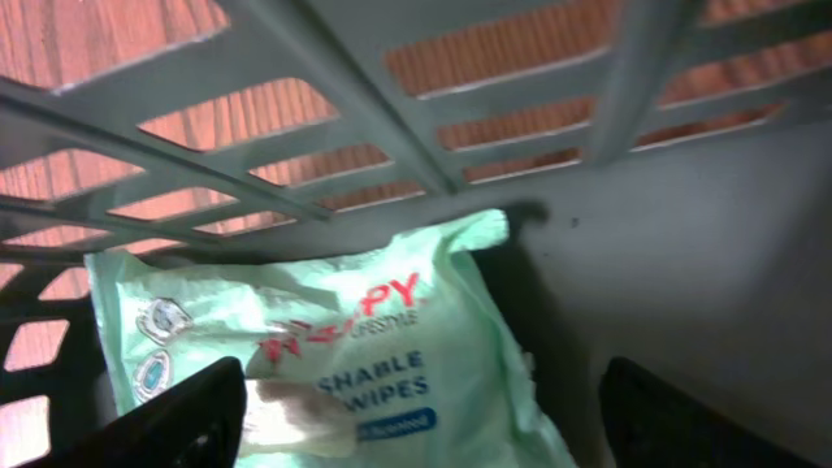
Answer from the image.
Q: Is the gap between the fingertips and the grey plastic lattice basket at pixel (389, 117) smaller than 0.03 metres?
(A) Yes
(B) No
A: B
